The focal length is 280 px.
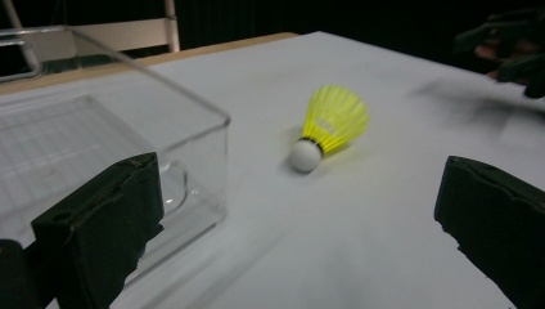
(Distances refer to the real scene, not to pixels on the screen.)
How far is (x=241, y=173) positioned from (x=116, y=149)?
11.3 cm

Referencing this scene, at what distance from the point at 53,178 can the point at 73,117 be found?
9.4 centimetres

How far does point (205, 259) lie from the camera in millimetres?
171

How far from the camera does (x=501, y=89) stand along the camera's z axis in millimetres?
483

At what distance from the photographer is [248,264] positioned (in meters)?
0.171

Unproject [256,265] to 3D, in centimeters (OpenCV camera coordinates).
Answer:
(-1.0, 6.8, 17.1)

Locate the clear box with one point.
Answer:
[95,148]

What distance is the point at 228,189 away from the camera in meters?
0.221

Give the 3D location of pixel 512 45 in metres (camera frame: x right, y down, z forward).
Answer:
(0.314, -0.143, 0.364)

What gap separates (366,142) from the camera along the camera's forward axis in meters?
0.300

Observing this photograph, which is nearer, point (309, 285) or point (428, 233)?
point (309, 285)

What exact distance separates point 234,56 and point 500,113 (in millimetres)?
417

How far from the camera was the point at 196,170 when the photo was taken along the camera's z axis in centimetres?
15.3

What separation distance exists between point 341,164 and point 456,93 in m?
0.316

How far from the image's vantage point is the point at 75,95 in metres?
0.313

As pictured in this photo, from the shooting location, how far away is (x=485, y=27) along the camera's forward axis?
1.216ft

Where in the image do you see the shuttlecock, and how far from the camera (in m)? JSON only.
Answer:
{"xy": [329, 126], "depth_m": 0.252}

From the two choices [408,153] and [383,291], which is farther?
[408,153]

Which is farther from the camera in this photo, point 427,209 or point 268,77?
point 268,77
